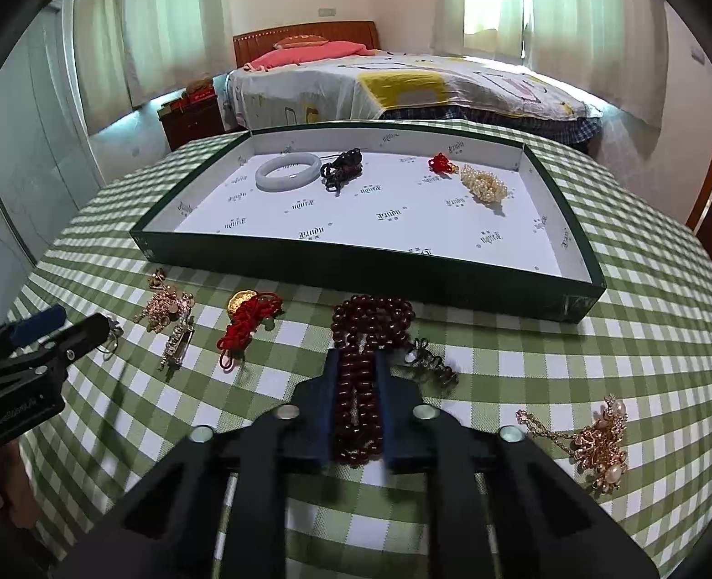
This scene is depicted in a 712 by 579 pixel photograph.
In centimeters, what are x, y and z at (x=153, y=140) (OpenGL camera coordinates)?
(-170.8, 125.3, -166.7)

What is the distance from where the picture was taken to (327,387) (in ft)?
0.281

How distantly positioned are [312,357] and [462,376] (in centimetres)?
7.3

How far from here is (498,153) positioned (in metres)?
0.249

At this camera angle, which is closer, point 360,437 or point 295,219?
point 360,437

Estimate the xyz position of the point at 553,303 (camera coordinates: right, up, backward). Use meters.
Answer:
(0.105, -0.007, -0.124)

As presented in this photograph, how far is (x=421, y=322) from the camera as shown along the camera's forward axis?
0.144 meters

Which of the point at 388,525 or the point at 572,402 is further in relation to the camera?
the point at 572,402

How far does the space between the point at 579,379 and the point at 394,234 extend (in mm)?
150

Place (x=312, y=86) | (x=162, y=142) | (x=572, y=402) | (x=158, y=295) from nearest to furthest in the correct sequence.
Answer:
(x=572, y=402) < (x=158, y=295) < (x=312, y=86) < (x=162, y=142)

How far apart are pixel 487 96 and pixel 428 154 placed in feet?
1.752

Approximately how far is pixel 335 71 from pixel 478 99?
0.366m

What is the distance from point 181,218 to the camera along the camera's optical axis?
22.6cm

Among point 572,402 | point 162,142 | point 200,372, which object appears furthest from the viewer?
point 162,142

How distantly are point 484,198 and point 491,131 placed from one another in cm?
29.9

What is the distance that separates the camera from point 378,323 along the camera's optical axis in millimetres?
126

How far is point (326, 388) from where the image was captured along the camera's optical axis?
0.085m

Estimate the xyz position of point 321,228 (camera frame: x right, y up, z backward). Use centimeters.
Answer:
(-2.5, 4.4, -19.9)

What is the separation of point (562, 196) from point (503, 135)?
311 millimetres

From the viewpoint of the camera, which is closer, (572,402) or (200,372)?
(572,402)

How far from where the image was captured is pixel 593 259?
0.119 meters

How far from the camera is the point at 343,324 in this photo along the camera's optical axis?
130 millimetres

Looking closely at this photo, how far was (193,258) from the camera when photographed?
173mm
